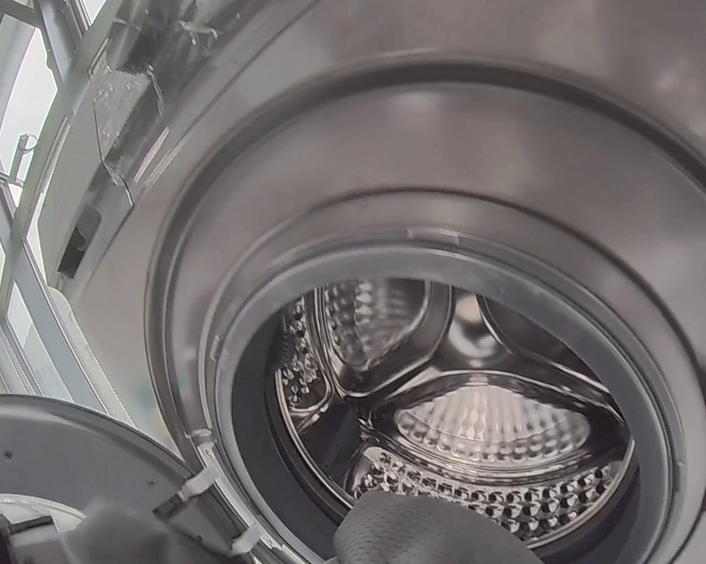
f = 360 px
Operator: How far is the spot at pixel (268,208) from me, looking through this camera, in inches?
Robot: 7.7 inches
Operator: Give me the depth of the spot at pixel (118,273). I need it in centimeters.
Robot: 26.5 centimeters
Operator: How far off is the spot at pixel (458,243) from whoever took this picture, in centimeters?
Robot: 14.9 centimeters
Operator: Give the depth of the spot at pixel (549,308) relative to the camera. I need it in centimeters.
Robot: 13.6 centimeters
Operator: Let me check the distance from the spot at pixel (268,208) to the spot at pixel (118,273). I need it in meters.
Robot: 0.162 meters
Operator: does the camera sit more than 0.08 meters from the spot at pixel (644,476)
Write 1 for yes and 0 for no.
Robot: 1
